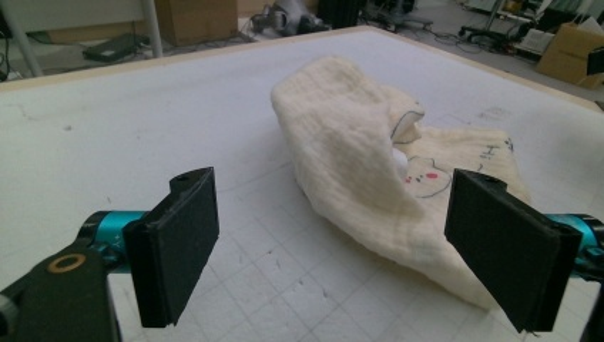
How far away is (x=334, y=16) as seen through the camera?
9.435 ft

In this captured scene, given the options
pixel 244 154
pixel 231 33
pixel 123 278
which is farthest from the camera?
pixel 231 33

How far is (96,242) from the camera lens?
7.5 cm

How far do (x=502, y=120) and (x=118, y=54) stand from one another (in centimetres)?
218.8

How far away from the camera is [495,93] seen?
1.329ft

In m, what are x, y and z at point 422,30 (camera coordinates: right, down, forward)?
(1.246, -1.458, 3.192)

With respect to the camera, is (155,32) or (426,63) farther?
(155,32)

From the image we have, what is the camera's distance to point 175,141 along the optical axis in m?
0.252

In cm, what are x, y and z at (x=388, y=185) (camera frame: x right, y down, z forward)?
(4.5, 0.8, 16.1)

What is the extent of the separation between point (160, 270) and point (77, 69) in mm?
2191

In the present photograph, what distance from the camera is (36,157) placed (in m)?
0.220

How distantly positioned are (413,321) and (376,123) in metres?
0.105

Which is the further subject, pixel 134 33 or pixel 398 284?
pixel 134 33

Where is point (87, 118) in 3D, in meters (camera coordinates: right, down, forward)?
(-0.185, -0.045, 0.264)

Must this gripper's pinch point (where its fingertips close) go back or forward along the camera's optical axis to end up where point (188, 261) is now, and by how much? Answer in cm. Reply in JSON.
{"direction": "back", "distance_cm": 3.5}

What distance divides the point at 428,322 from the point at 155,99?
0.293 m

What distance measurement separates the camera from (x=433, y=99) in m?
0.369

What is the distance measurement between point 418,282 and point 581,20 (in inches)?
142.70

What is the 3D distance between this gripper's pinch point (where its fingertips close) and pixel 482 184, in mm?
49

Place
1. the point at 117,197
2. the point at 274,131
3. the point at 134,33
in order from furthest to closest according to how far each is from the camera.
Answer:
the point at 134,33 → the point at 274,131 → the point at 117,197

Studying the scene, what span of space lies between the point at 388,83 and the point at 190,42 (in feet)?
7.277

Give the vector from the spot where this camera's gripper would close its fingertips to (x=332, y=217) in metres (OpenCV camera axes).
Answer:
(0.007, 0.018, 0.057)

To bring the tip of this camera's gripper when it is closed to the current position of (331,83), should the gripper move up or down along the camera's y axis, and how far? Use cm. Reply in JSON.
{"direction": "up", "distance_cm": 6.6}

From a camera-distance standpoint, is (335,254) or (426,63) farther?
(426,63)

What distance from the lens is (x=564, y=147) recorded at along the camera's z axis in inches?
12.21

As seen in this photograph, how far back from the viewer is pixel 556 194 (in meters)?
0.249

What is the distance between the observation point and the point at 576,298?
0.176 meters
